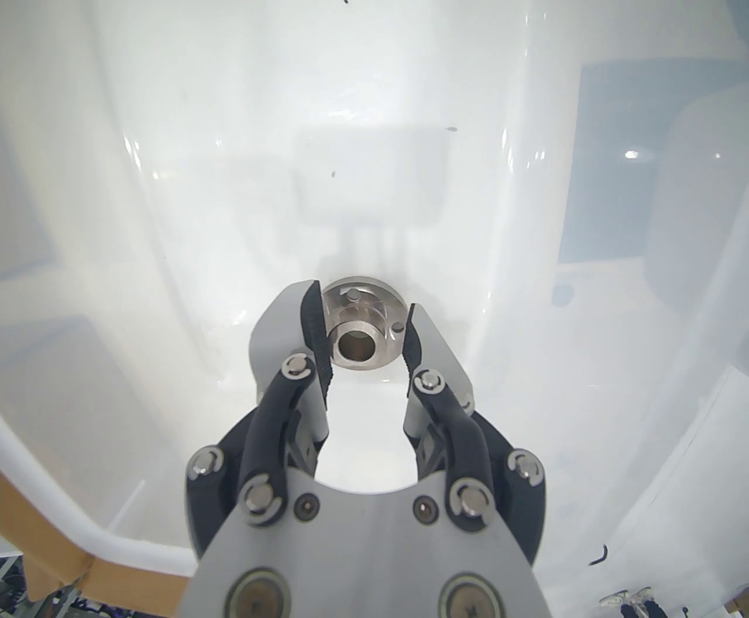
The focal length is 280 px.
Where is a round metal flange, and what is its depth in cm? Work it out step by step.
Pixel: (365, 314)
Edge pixels: (362, 277), (373, 369)
Size in the image = √((373 − 362)² + (369 − 277)²) = 93 px
Physical size ≈ 4.6 cm
Distance from the camera = focal length × physical size / size in the image = 280 × 4.6 / 93 = 13.8 cm
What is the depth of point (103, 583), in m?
0.281
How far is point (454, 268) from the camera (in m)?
0.144
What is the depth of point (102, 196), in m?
0.136
